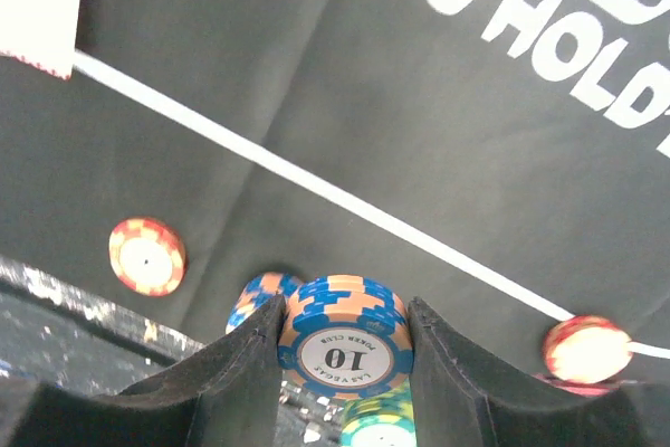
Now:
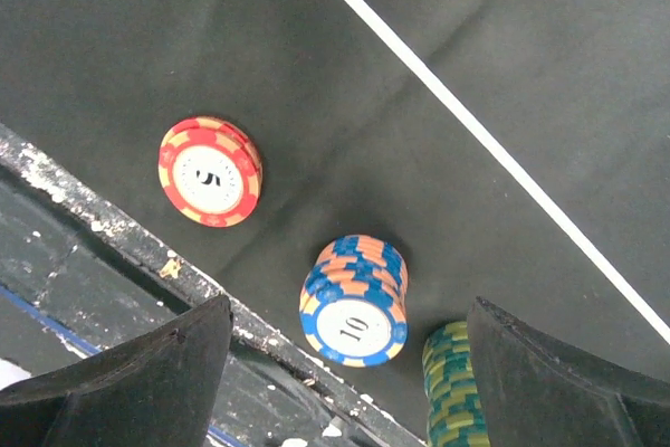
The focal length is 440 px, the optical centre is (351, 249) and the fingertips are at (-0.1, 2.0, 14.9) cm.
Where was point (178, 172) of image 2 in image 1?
[124, 263]
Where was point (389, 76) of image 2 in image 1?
[242, 163]
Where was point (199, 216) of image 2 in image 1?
[148, 290]
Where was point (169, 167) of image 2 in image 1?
[117, 260]
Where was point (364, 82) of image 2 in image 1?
[228, 170]
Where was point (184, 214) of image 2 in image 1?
[137, 291]
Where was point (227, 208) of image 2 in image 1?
[165, 279]
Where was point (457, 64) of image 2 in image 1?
[287, 139]
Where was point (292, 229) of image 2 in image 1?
[217, 282]
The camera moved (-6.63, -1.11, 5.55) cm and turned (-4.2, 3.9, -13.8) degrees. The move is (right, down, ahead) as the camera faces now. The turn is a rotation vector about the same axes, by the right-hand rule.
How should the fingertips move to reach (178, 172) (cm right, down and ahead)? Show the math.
Same point in image 1: (124, 263)
Lens distortion: small
Corrected for the turn = (124, 263) rotated by (4.2, -3.9, 13.8) degrees = (91, 170)
Disparity in x = 91 - 178 = -87 px
Pixels from centre = 91 - 351 = -260 px
Depth = (focal length × move right - pixels from centre × move ahead) / disparity = (440 × (-6.63) - (-260) × 5.55) / (-87) = (-2917.2 - (-1443)) / (-87) = -1474.2 / (-87) = 16.9 cm
Right of the camera = (x - centre x) × depth / focal length = (178 - 351) × 16.9 / 440 = -6.6 cm
Down from the camera = (y - centre y) × depth / focal length = (172 - 249) × 16.9 / 440 = -3.0 cm
Offset = (right, down, depth) - fingertips = (-6.6, -3.0, 16.9) - (-0.1, 2.0, 14.9) = (-6.5, -5.0, 2.0) cm
Between the fingers? no
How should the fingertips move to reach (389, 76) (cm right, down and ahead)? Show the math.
Same point in image 1: (242, 163)
Lens distortion: small
Corrected for the turn = (242, 163) rotated by (4.2, -3.9, 13.8) degrees = (236, 99)
Disparity in x = 236 - 389 = -153 px
Pixels from centre = 236 - 351 = -115 px
Depth = (focal length × move right - pixels from centre × move ahead) / disparity = (440 × (-6.63) - (-115) × 5.55) / (-153) = (-2917.2 - (-638.25)) / (-153) = -2278.95 / (-153) = 14.9 cm
Right of the camera = (x - centre x) × depth / focal length = (389 - 351) × 14.9 / 440 = 1.3 cm
Down from the camera = (y - centre y) × depth / focal length = (76 - 249) × 14.9 / 440 = -5.9 cm
Offset = (right, down, depth) - fingertips = (1.3, -5.9, 14.9) - (-0.1, 2.0, 14.9) = (1.4, -7.9, 0.0) cm
Between the fingers? no
